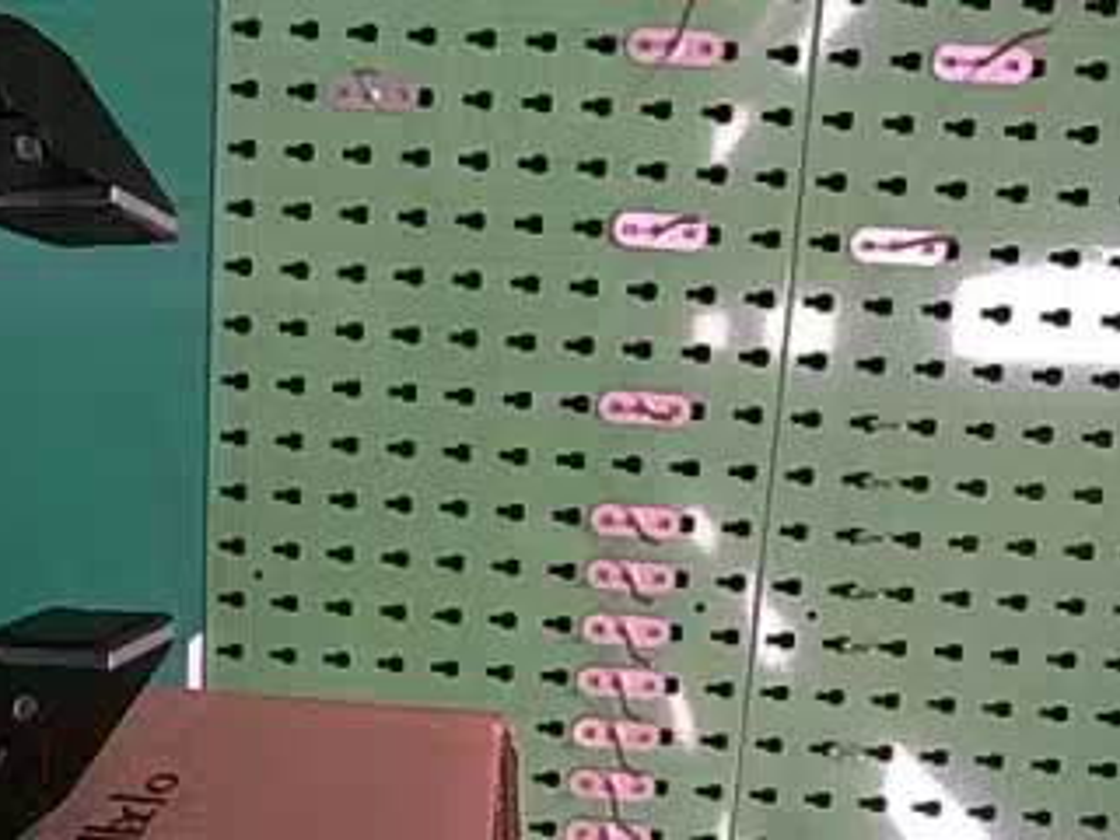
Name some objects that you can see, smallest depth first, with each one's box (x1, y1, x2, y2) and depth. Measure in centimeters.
- pink pegboard hook: [934, 42, 1036, 84], 59.7 cm
- pink pegboard hook: [626, 28, 728, 70], 60.6 cm
- pink pegboard hook: [850, 228, 959, 266], 62.0 cm
- pink pegboard hook: [326, 66, 430, 112], 62.2 cm
- pink pegboard hook: [612, 210, 714, 252], 62.5 cm
- green pegboard: [210, 0, 808, 836], 63.8 cm
- pink pegboard hook: [598, 392, 696, 427], 64.5 cm
- pink pegboard hook: [592, 504, 690, 542], 65.9 cm
- pink pegboard hook: [584, 560, 679, 595], 66.6 cm
- pink pegboard hook: [581, 612, 672, 651], 67.3 cm
- pink pegboard hook: [578, 665, 672, 700], 68.0 cm
- pink pegboard hook: [574, 718, 665, 752], 68.8 cm
- pink pegboard hook: [570, 766, 654, 802], 69.3 cm

